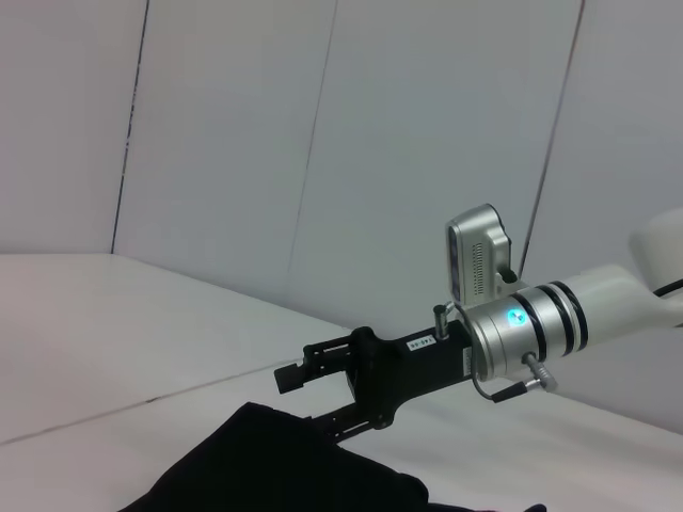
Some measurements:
Question: Measured from the camera, is the point at (x=307, y=45) farther than the point at (x=673, y=93)? Yes or no?
Answer: Yes.

Question: How far is the white panelled wall at (x=320, y=139) from the point at (x=307, y=45)? Use a full sentence.
Answer: Taking depth into account, the white panelled wall at (x=320, y=139) and the point at (x=307, y=45) are 15.1 cm apart.

Question: what's the real distance the point at (x=372, y=312) to the point at (x=43, y=125)
Use a full sentence.
Answer: The distance separating the point at (x=372, y=312) and the point at (x=43, y=125) is roughly 61.3 cm.

Question: I want to know how far the white panelled wall at (x=320, y=139) is from the camera. Use a full sentence.
Answer: The z-distance from the camera to the white panelled wall at (x=320, y=139) is 104.5 cm.

Question: From where this photo was taken, how far away is the point at (x=255, y=165)? Use a full sentence.
Answer: The point at (x=255, y=165) is at a depth of 110.1 cm.

